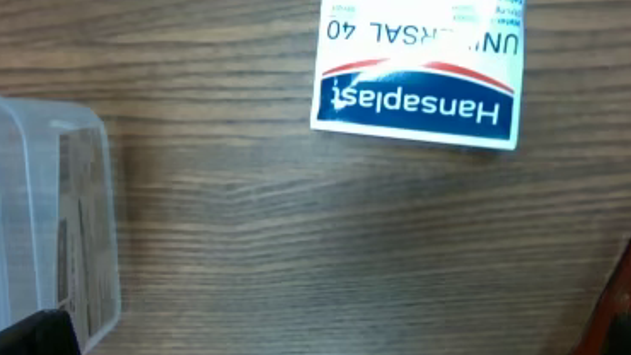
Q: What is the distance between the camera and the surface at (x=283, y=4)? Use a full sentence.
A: The surface at (x=283, y=4) lies at roughly 247 millimeters from the camera.
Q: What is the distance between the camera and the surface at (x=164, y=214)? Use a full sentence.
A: The surface at (x=164, y=214) lies at roughly 269 millimeters from the camera.
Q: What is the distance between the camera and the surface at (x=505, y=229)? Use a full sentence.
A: The surface at (x=505, y=229) lies at roughly 246 millimeters from the camera.
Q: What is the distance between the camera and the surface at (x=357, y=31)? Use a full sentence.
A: The surface at (x=357, y=31) lies at roughly 208 millimeters from the camera.
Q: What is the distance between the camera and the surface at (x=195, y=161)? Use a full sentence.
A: The surface at (x=195, y=161) lies at roughly 263 millimeters from the camera.
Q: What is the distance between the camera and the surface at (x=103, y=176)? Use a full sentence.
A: The surface at (x=103, y=176) lies at roughly 259 millimeters from the camera.
